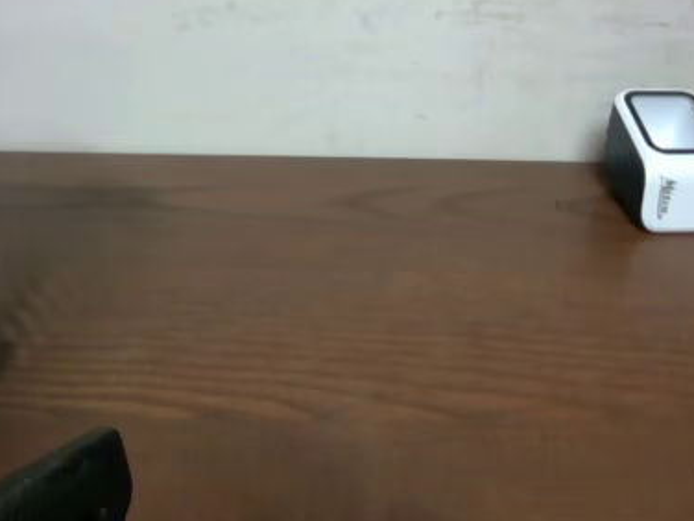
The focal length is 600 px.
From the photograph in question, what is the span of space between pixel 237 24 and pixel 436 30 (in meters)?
0.185

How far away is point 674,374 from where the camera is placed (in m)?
0.340

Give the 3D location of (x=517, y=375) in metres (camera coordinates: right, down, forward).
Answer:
(0.101, 0.068, 0.344)

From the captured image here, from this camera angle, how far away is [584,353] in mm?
357

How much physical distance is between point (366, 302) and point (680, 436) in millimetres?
207

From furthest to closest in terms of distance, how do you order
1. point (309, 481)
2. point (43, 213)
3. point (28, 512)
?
point (43, 213), point (309, 481), point (28, 512)

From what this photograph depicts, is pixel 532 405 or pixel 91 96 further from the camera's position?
pixel 91 96

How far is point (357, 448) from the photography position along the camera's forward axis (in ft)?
1.007

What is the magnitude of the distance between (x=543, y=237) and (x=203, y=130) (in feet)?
1.164

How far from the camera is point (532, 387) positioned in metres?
0.337

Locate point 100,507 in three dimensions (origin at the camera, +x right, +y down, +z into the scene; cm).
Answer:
(-3.6, 3.7, 9.4)

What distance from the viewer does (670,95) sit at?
20.01 inches

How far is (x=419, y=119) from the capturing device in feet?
1.959

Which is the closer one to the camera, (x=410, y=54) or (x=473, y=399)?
(x=473, y=399)

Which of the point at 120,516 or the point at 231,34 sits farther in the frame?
the point at 231,34

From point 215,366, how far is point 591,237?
309 mm

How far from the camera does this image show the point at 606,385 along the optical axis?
335mm

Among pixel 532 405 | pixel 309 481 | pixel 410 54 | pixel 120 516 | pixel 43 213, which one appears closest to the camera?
pixel 120 516

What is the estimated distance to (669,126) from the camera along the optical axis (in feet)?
1.607

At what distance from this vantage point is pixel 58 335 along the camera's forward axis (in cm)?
39.2

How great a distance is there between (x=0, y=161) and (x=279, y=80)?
286mm

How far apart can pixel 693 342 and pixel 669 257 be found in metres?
0.103

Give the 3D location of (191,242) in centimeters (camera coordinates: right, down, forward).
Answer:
(-11.9, -1.4, 48.1)
